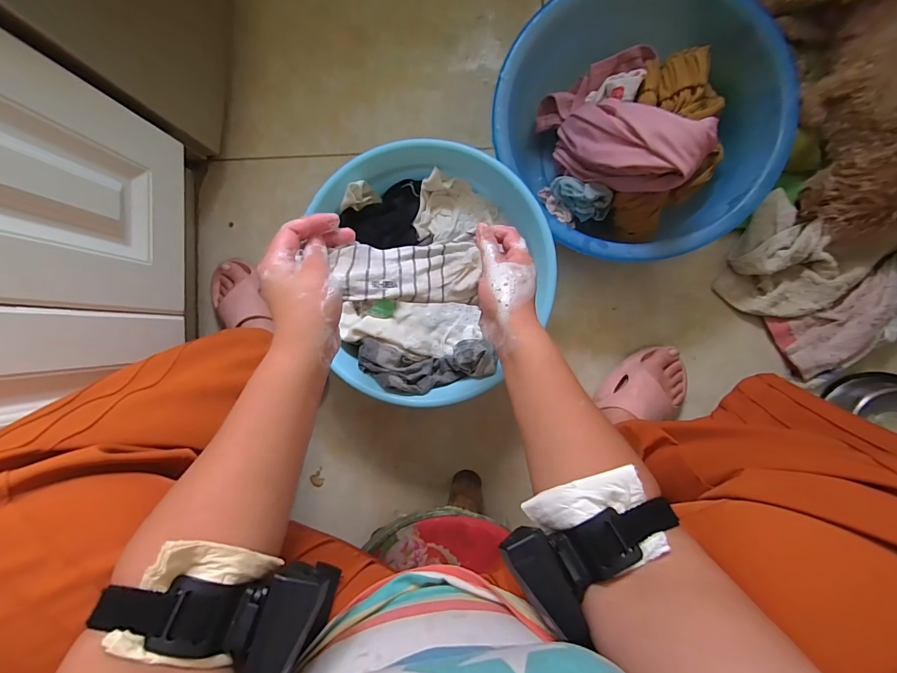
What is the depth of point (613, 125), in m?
0.462
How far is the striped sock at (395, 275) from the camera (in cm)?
35.8
